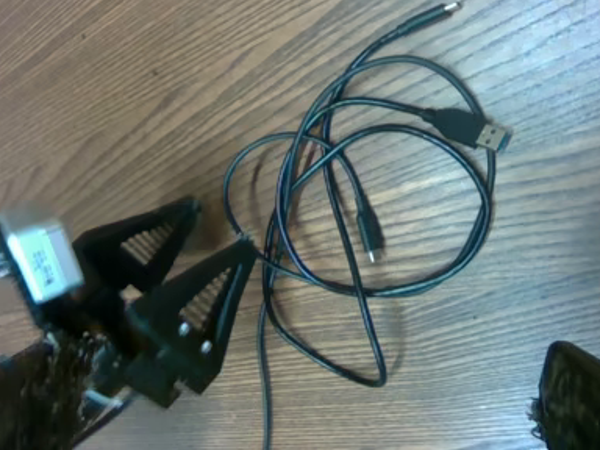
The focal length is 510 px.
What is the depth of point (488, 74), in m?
0.275
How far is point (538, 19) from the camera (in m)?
0.260
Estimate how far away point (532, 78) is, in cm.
26.5
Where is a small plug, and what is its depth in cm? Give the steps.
Location: (371, 230)
Edges: (364, 207), (377, 260)
Size in pixels = sqrt((377 - 364)**2 + (260 - 207)**2) = 55 px
True size ~ 3.6 cm
Depth = focal length * true size / size in pixels = 510 * 3.6 / 55 = 33.4 cm
